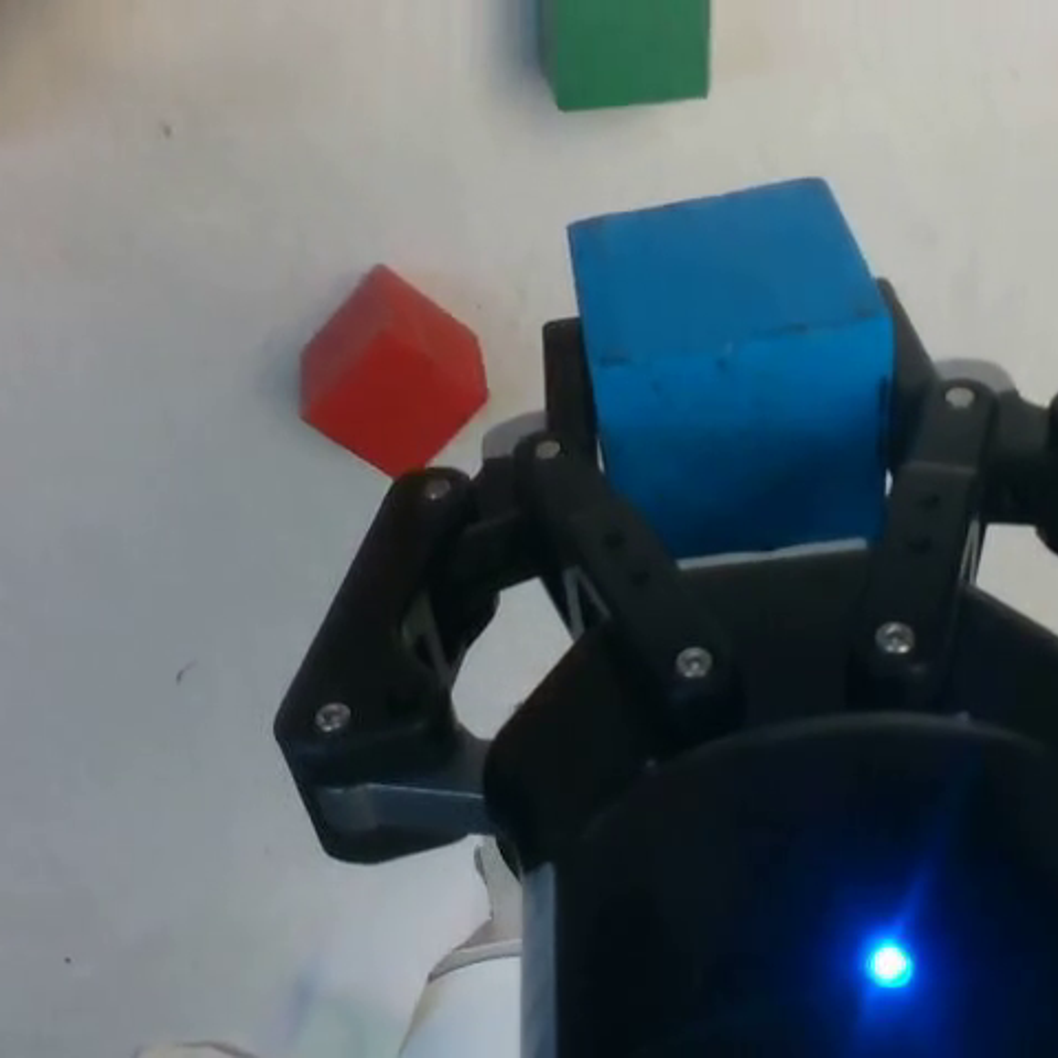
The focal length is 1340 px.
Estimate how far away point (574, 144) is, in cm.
48.1
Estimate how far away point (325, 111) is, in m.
0.462
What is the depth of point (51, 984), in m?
0.719
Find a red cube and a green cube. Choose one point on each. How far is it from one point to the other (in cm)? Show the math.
Red cube: at (393, 369), depth ≈ 46.9 cm
Green cube: at (613, 54), depth ≈ 41.4 cm
Gap in the image plane ≈ 11.6 cm
Depth gap = 46.9 − 41.4 = 5.5 cm
Total distance = √(gap in the image plane² + depth gap²) = √(11.6² + 5.5²) = 12.8 cm
